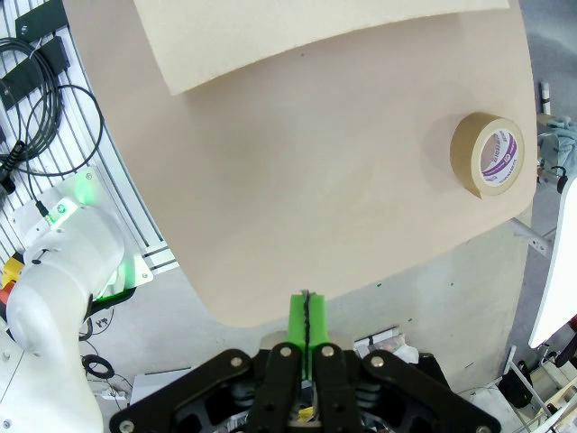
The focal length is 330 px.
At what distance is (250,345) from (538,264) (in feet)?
7.461

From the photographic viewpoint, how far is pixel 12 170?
42.9 cm

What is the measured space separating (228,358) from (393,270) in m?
0.414

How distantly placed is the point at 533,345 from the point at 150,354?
6.474ft

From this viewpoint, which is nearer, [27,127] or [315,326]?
[315,326]

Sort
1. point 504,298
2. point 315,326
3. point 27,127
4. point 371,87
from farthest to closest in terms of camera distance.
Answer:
point 504,298 → point 27,127 → point 371,87 → point 315,326

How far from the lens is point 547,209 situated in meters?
1.746

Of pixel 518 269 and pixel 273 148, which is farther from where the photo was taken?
pixel 518 269

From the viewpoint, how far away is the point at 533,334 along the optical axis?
0.725m

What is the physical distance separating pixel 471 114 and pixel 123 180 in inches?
21.51

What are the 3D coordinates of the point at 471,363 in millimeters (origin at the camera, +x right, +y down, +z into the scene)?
(1668, 1277, 2408)

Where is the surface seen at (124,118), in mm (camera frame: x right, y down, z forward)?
(-184, -119, 317)

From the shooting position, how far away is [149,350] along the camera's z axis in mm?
1753

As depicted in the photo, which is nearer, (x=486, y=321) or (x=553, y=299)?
(x=553, y=299)

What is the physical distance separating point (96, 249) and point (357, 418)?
48.3cm

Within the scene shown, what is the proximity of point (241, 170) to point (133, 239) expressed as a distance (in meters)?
0.289

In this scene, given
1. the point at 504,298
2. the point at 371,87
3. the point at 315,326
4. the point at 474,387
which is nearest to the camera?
the point at 315,326

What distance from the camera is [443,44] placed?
33.4cm

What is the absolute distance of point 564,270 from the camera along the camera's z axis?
24.21 inches

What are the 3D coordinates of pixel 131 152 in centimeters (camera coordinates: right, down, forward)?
(-18.1, -8.3, 33.5)

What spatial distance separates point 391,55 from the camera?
0.334 meters

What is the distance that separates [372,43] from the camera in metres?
0.325

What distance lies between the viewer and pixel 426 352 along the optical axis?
2.143 m
